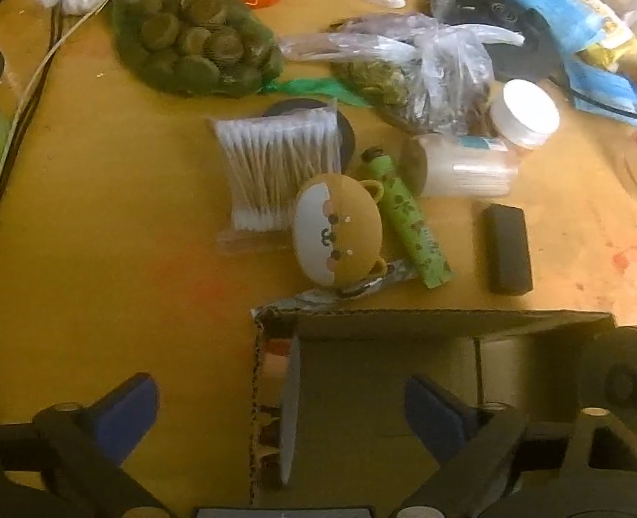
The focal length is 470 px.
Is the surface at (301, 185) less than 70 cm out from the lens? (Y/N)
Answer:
Y
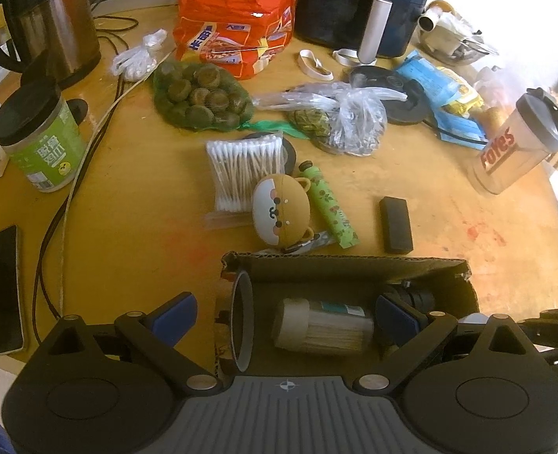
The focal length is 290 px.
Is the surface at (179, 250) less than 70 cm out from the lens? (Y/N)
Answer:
Y
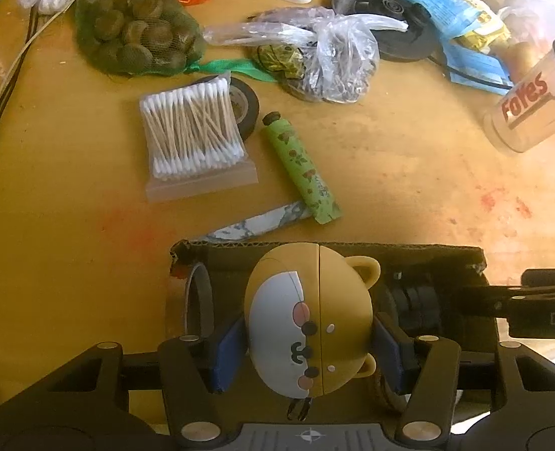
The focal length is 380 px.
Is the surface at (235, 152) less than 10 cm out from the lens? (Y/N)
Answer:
N
